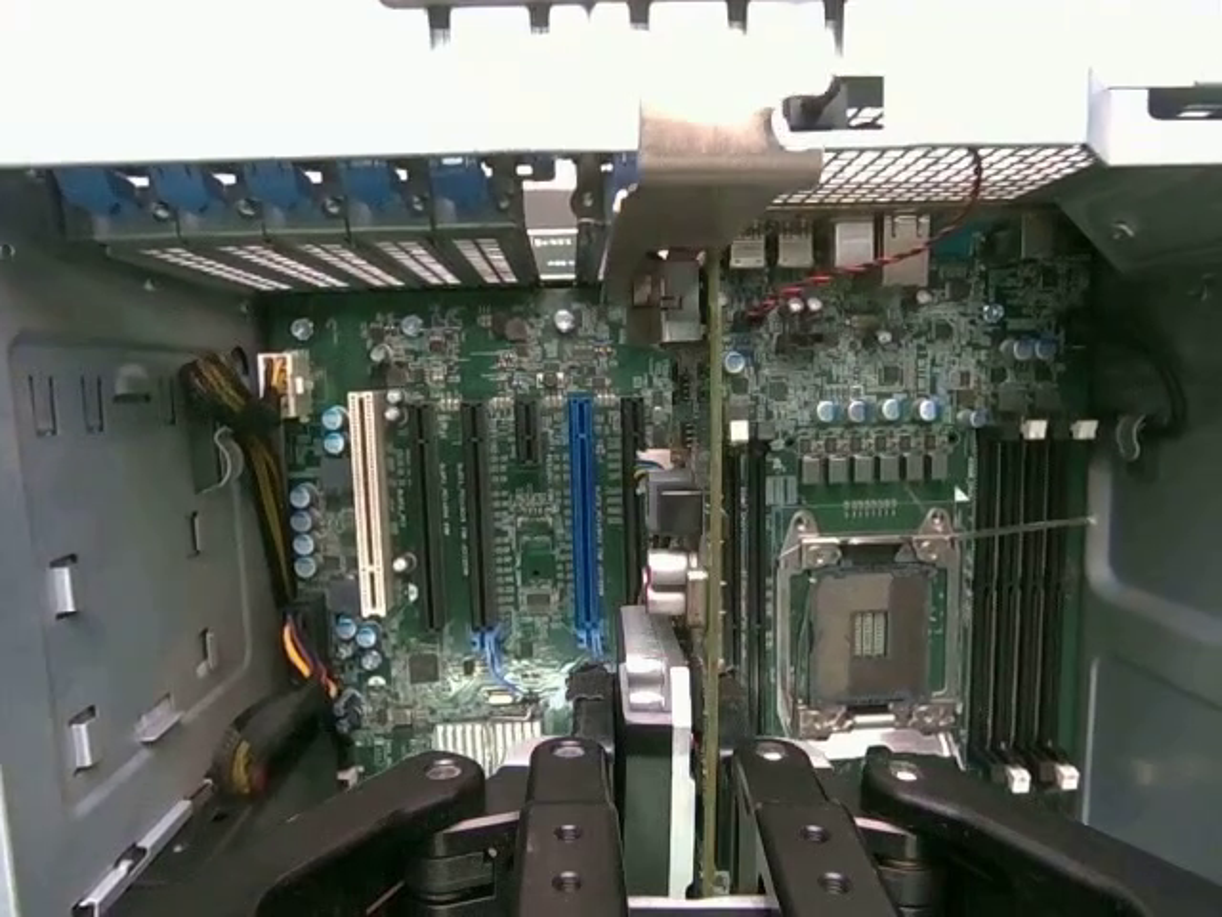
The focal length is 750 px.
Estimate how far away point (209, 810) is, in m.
0.223
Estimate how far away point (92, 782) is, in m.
0.182
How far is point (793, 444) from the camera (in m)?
0.300
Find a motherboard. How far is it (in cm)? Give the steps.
Position in the image: (499, 453)
Opposite edges: (293, 503), (1049, 494)
Size in the image = √((1049 - 293)² + (503 - 494)²) = 756 px
Actual size ≈ 30.1 cm
Distance = focal length · actual size / size in the image = 750 · 30.1 / 756 = 29.9 cm
